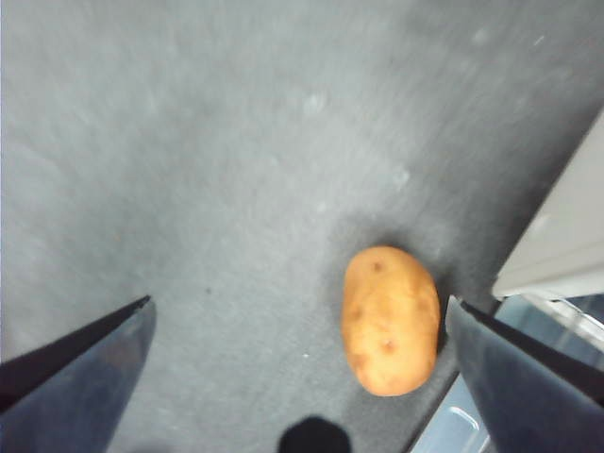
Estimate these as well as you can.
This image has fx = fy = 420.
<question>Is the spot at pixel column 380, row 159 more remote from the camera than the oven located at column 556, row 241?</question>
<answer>yes</answer>
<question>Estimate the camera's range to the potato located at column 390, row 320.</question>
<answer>0.252 m</answer>
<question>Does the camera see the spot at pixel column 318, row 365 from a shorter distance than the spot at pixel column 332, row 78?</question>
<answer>yes</answer>
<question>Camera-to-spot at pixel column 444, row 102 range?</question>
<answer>0.340 m</answer>
